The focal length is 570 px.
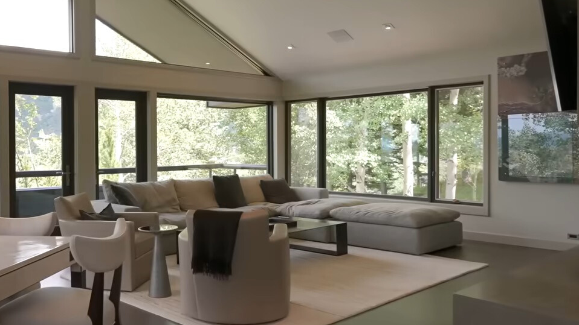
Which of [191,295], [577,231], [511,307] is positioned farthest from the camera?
[577,231]

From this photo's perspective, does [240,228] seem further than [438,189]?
No

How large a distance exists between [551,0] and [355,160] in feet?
17.5

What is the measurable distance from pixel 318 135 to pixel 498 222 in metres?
2.96

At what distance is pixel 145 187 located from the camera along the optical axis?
6.72 m

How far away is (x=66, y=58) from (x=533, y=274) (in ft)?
17.8

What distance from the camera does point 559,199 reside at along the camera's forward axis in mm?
7393

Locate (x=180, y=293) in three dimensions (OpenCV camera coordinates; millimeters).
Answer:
(-891, 1058, 4526)

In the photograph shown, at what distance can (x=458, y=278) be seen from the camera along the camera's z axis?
5648 mm

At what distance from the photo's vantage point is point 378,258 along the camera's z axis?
645cm

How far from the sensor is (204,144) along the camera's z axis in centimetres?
872

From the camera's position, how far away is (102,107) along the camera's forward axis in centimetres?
724

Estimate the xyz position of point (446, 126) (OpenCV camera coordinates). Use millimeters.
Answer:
(2069, -510, 8322)

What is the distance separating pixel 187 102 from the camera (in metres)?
8.45

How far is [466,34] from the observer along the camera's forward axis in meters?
7.56

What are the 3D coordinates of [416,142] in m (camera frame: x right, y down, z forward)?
(1.74, -0.30, 8.58)

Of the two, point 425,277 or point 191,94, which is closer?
point 425,277

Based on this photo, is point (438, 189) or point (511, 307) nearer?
point (511, 307)

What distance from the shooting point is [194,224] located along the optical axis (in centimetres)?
395

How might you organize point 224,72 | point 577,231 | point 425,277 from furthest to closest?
point 224,72 > point 577,231 > point 425,277

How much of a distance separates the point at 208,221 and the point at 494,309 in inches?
69.5

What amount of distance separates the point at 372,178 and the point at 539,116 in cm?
242

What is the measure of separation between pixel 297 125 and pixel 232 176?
2.41 metres
